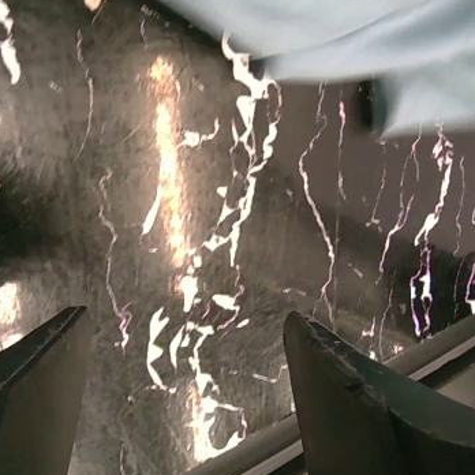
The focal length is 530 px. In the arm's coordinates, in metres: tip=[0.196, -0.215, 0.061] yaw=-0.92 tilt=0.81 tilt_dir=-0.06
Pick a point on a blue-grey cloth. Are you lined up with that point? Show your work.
Blue-grey cloth: at (460, 15)
Where the gripper would land, going straight down: (104, 277)
Offset right in the picture ≈ 0.179 m
Offset up in the picture ≈ 0.103 m
Picture right, in the arm's axes = (cos(yaw), sin(yaw)) = (cos(-0.92), sin(-0.92)) = (0.606, -0.796)
Picture up, in the arm's axes = (-sin(yaw), cos(yaw)) = (0.796, 0.606)
Move = offset right × picture right + offset up × picture up = 0.179 × (0.606, -0.796) + 0.103 × (0.796, 0.606) = (0.190, -0.080) m
New position = tip + move = (0.196, -0.215) + (0.190, -0.080) = (0.386, -0.295) m
Length of the move = √(0.190² + (-0.080)²) = 0.206 m
Lined up (within 0.02 m)? 0.206 ≥ 0.02, so no
